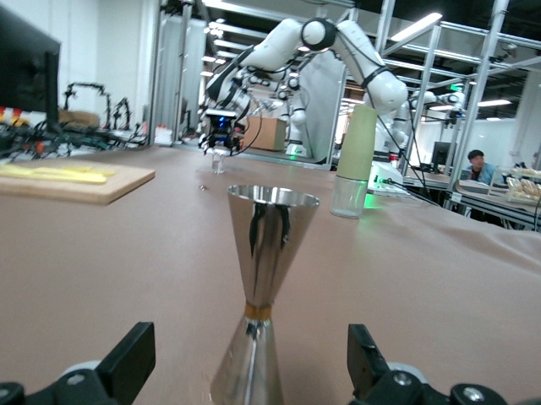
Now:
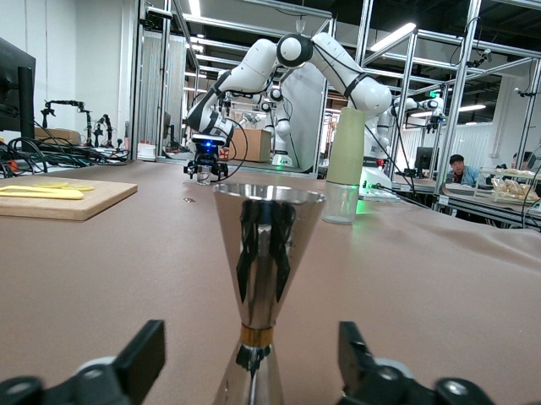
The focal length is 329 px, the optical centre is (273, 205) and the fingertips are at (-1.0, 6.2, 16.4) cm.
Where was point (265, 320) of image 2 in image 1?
[265, 299]
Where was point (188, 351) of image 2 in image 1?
[199, 324]
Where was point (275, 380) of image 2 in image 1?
[272, 348]
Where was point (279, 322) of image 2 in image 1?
[277, 303]
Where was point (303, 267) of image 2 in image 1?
[305, 258]
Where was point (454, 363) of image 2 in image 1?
[447, 354]
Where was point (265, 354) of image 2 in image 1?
[264, 326]
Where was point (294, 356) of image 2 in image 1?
[291, 332]
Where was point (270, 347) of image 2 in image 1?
[269, 321]
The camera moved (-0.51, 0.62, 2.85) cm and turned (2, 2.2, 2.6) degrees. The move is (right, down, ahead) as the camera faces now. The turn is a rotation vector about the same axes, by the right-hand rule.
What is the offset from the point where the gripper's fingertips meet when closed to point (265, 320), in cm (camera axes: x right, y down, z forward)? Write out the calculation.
Match in image 1: (265, 299)
Lens distortion: small
Corrected for the turn = (265, 299) rotated by (-2, -2.2, -2.6) degrees = (257, 312)
Parallax in x = 257 − 265 = -8 px, too small to triangulate
Estimated depth ≈ 13.9 cm
Right of the camera = (x − centre x) × depth / focal length = (265 − 273) × 13.9 / 329 = -0.3 cm
Down from the camera = (y − centre y) × depth / focal length = (320 − 205) × 13.9 / 329 = 4.9 cm
Offset = (right, down, depth) − fingertips = (-0.3, 4.9, 13.9) − (-1.0, 6.2, 16.4) = (0.7, -1.3, -2.5) cm
If I closed now, would that point be between the fingertips? maybe
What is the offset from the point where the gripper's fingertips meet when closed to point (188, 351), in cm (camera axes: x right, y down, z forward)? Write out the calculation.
Match in image 1: (199, 324)
Lens distortion: small
Corrected for the turn = (199, 324) rotated by (-2, -2.2, -2.6) degrees = (190, 342)
Parallax in y = 342 − 351 = -9 px, too small to triangulate
Estimated depth ≈ 20.8 cm
Right of the camera = (x − centre x) × depth / focal length = (188 − 273) × 20.8 / 329 = -5.4 cm
Down from the camera = (y − centre y) × depth / focal length = (351 − 205) × 20.8 / 329 = 9.2 cm
Offset = (right, down, depth) − fingertips = (-5.4, 9.2, 20.8) − (-1.0, 6.2, 16.4) = (-4.4, 3.0, 4.4) cm
If I closed now, would that point be between the fingertips? no
